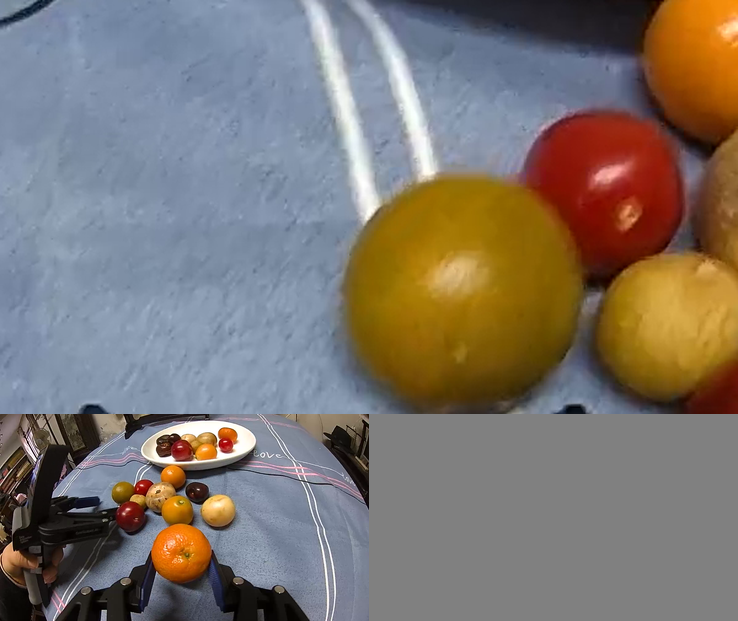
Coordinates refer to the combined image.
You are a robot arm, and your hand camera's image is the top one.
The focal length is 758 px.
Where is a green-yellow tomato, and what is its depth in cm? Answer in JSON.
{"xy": [462, 290], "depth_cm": 10.5}
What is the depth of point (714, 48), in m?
0.135
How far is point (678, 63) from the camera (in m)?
0.142
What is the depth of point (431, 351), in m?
0.106
